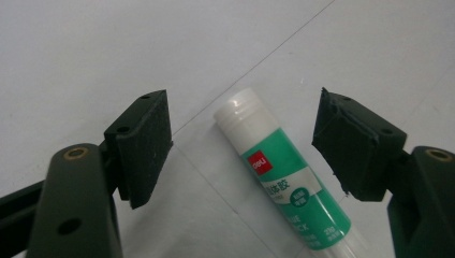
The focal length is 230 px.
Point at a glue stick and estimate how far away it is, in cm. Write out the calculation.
Position in the image: (313, 213)
Endpoints: (270, 197), (310, 168)
Apparent size = sqrt((310 - 270)**2 + (197 - 168)**2) = 49 px
Real size ~ 2.4 cm
Distance from the camera = focal length * real size / apparent size = 230 * 2.4 / 49 = 11.3 cm
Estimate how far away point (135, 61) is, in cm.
13.6
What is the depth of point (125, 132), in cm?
7.4
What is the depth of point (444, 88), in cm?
15.9
